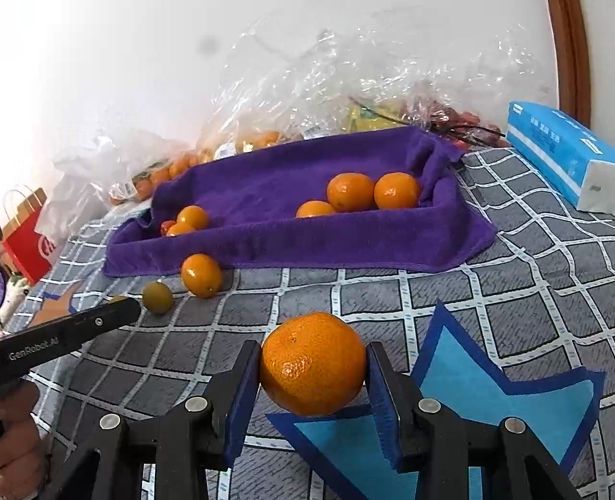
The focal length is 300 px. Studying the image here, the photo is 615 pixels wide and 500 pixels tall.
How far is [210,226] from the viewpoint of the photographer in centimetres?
31.1

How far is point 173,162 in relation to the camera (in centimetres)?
51.9

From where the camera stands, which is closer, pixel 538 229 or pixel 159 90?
pixel 538 229

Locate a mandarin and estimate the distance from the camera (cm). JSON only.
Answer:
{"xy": [313, 363], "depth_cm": 9.7}

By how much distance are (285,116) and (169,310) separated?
0.364 metres

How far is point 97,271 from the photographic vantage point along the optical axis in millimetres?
298

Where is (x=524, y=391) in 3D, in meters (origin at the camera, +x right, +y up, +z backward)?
(0.102, -0.064, -0.098)

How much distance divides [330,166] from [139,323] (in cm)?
27.5

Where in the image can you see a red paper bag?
[27,245]

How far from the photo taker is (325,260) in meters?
0.211

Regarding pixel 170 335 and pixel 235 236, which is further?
pixel 235 236

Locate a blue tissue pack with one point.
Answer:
[567,158]

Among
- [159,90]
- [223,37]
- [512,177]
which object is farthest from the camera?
[159,90]

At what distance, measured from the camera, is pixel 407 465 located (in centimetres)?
5.7

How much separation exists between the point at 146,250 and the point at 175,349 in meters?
0.119

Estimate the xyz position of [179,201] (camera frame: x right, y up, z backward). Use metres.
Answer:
(-0.176, 0.070, -0.378)

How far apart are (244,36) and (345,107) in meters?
0.195

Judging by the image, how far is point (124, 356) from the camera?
186 millimetres

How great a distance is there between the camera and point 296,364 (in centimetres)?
9.7

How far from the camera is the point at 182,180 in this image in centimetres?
39.7
